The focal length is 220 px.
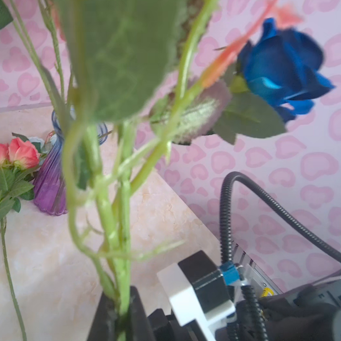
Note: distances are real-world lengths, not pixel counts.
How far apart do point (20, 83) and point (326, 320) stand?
74.3cm

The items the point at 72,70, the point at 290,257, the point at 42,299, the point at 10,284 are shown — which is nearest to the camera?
the point at 72,70

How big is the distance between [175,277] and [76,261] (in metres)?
0.330

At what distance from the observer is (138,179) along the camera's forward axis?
0.294 feet

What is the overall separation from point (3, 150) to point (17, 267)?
232 millimetres

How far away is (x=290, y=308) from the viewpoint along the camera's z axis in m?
0.267

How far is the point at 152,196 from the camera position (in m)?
0.689

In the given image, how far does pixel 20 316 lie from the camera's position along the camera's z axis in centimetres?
30.5

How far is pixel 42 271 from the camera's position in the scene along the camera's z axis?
1.202 ft

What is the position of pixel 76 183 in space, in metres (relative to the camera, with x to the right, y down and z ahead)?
(-0.035, 0.004, 0.074)

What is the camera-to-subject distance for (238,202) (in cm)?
75.8

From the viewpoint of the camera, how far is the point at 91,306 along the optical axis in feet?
1.274

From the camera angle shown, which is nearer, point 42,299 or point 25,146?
point 42,299

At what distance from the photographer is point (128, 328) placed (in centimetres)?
6.9

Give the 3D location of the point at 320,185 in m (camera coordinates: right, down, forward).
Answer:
(0.365, 0.036, 0.657)

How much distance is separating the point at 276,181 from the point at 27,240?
656 millimetres

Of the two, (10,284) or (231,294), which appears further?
(10,284)

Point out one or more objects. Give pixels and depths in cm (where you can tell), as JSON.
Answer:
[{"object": "purple vase", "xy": [51, 188], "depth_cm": 39.1}, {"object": "deep blue rose", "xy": [283, 64]}]
